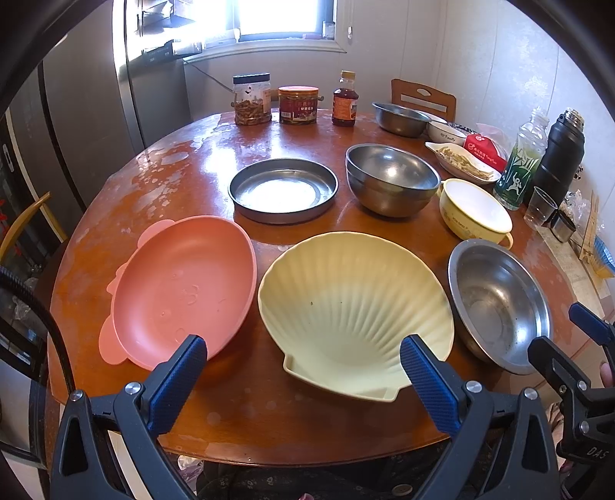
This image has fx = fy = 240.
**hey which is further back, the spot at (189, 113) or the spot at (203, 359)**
the spot at (189, 113)

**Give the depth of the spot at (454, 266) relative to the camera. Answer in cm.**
17.1 cm

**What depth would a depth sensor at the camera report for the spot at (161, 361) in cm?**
14.1 cm

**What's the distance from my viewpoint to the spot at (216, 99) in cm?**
105.0 cm

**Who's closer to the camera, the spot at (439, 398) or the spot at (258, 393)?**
the spot at (439, 398)

